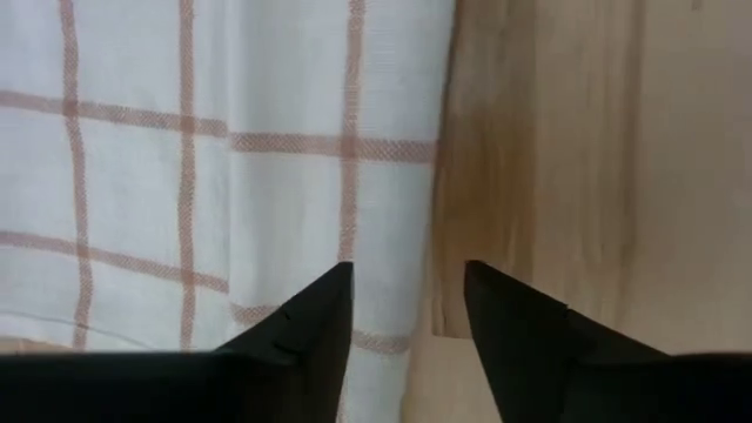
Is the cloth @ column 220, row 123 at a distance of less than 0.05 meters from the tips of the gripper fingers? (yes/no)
No

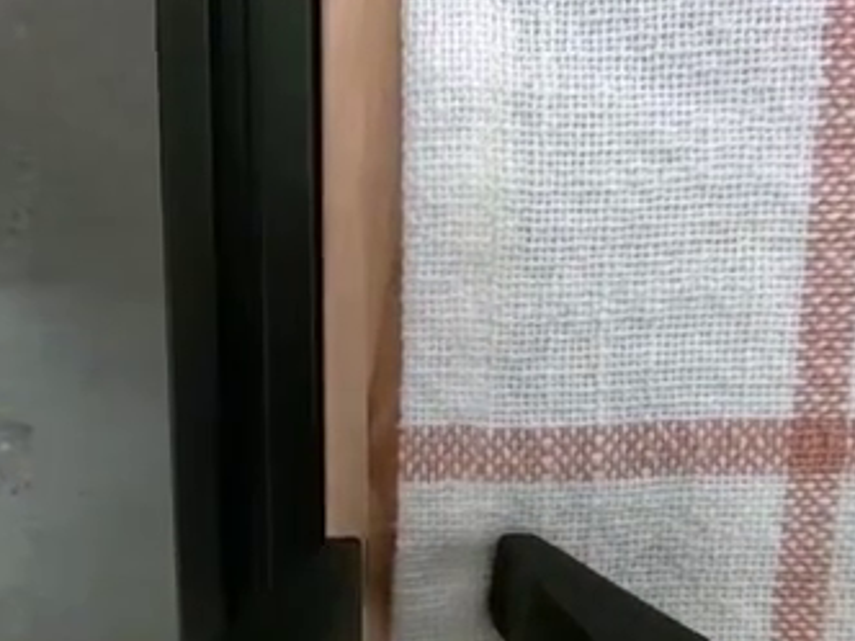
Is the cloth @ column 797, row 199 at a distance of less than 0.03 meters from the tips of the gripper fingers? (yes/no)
No

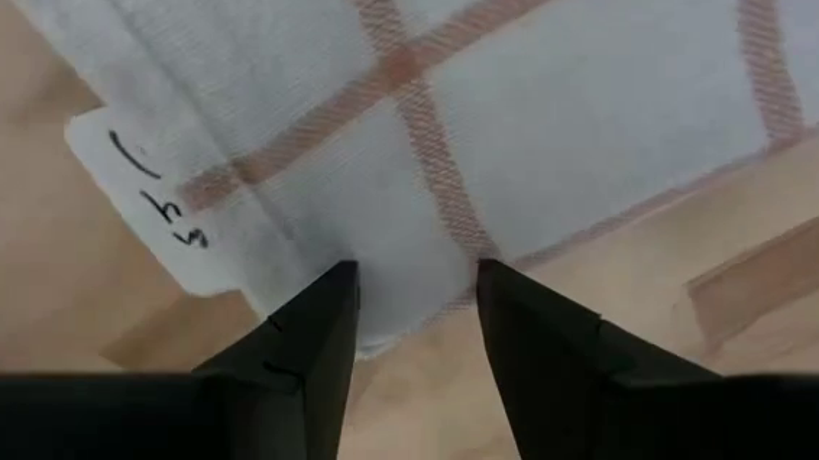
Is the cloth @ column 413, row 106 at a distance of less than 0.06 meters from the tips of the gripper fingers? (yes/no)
Yes

